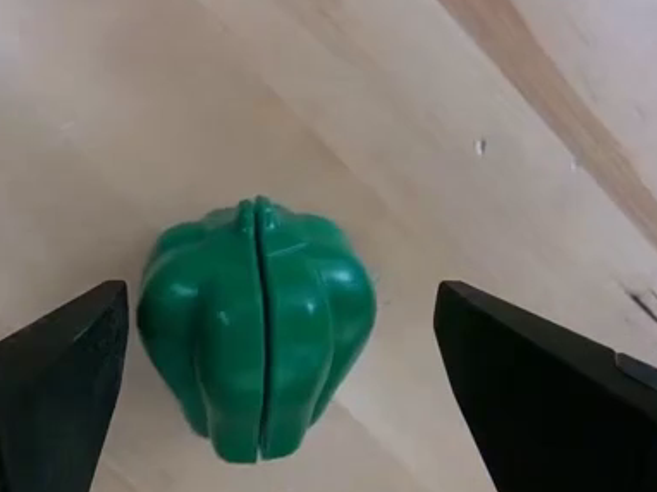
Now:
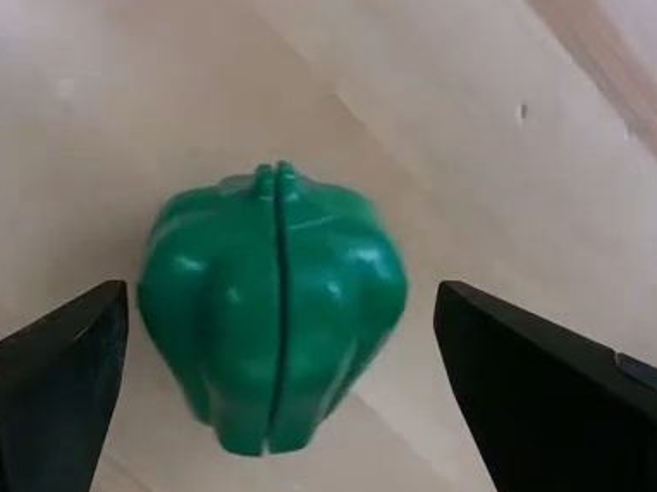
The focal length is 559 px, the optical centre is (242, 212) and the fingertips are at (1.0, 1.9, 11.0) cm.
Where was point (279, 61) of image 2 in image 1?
[260, 105]
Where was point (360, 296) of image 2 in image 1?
[334, 313]
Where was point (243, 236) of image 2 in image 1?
[228, 264]
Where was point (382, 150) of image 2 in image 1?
[356, 181]
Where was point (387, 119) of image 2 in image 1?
[360, 154]
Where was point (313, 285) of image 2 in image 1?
[293, 304]
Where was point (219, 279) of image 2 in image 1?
[210, 303]
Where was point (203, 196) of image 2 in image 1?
[192, 231]
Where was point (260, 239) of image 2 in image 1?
[244, 266]
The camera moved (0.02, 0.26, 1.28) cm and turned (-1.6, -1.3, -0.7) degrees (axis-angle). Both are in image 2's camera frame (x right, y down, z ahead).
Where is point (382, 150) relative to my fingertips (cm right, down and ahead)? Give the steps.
Match in image 1: (356, 181)
Lens distortion: small
With the camera's turn undone = (356, 181) rotated by (1.6, 1.3, 0.7) degrees = (370, 167)
Shift in y = 167 - 150 = 17 px
Pixels from centre = 167 - 212 = -45 px
Depth = (focal length * move down - pixels from centre * move ahead) / shift = (559 * 0.26 - (-45) * 1.28) / 17 = (145.34 - (-57.6)) / 17 = 202.94 / 17 = 11.9 cm
Right of the camera = (x - centre x) * depth / focal length = (382 - 242) * 11.9 / 559 = 3.0 cm
Down from the camera = (y - centre y) * depth / focal length = (150 - 212) * 11.9 / 559 = -1.3 cm
Offset = (right, down, depth) - fingertips = (3.0, -1.3, 11.9) - (1.0, 1.9, 11.0) = (2.0, -3.2, 0.9) cm
Between the fingers? no
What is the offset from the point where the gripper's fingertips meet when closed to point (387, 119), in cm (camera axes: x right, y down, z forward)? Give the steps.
Match in image 1: (360, 154)
Lens distortion: small
With the camera's turn undone = (360, 154) rotated by (1.6, 1.3, 0.7) degrees = (375, 139)
Shift in y = 139 - 119 = 20 px
Pixels from centre = 139 - 212 = -73 px
Depth = (focal length * move down - pixels from centre * move ahead) / shift = (559 * 0.26 - (-73) * 1.28) / 20 = (145.34 - (-93.44)) / 20 = 238.78 / 20 = 11.9 cm
Right of the camera = (x - centre x) * depth / focal length = (387 - 242) * 11.9 / 559 = 3.1 cm
Down from the camera = (y - centre y) * depth / focal length = (119 - 212) * 11.9 / 559 = -2.0 cm
Offset = (right, down, depth) - fingertips = (3.1, -2.0, 11.9) - (1.0, 1.9, 11.0) = (2.1, -3.9, 0.9) cm
Between the fingers? no
